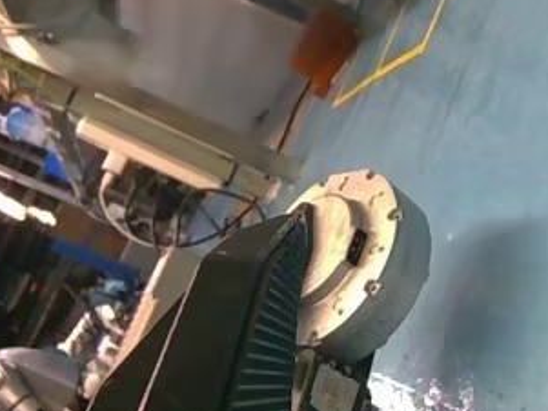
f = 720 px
[request] i need the depth for pixel (x=543, y=33)
Round it.
[reply] 44 centimetres.
[request] Tell me which of pixel (x=346, y=68) and pixel (x=365, y=326) is more distant from the lens.
[reply] Pixel (x=346, y=68).
[request] How far would I have to move to get from pixel (x=365, y=326) to pixel (x=101, y=91) in a straight line? Round it.
[reply] 66 centimetres.
[request] camera distance: pixel (x=266, y=184) less than pixel (x=465, y=50)?
[reply] No.
[request] Please estimate how far pixel (x=543, y=33) lies from pixel (x=545, y=117). Round it.
[reply] 8 centimetres.
[request] Of pixel (x=101, y=91) and pixel (x=545, y=117), which one is farther from the camera?
[reply] Pixel (x=101, y=91).
[request] Tell me the distance between pixel (x=346, y=68) and pixel (x=266, y=184). Round it.
[reply] 20 centimetres.
